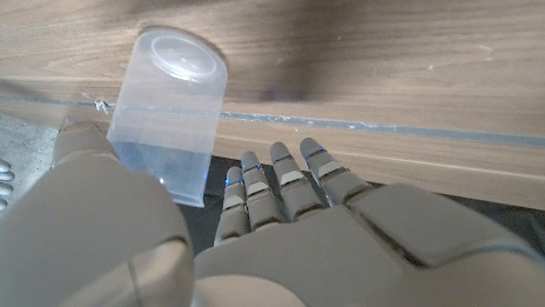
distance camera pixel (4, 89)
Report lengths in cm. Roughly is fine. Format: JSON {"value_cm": 39}
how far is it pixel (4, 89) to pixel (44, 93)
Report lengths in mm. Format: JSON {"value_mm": 113}
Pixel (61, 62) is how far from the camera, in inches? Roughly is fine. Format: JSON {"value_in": 9}
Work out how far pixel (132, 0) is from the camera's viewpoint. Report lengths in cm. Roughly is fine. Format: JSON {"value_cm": 13}
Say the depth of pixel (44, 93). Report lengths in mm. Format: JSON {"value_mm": 359}
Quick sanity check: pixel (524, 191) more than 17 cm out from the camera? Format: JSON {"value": true}
